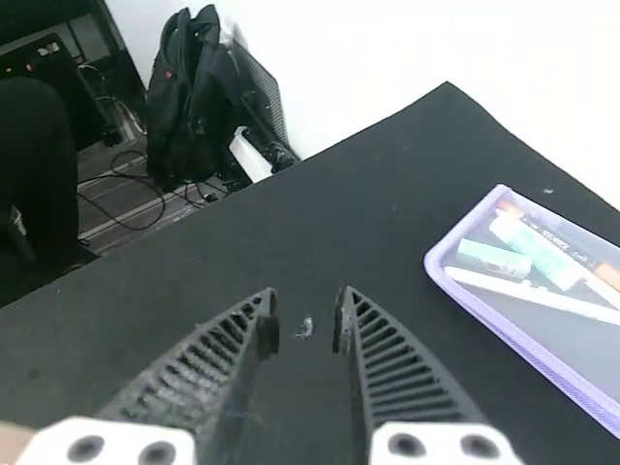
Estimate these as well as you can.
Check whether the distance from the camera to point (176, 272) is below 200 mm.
no

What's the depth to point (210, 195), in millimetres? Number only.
1080

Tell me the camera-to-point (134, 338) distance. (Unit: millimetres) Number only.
381

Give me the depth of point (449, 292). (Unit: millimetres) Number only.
353

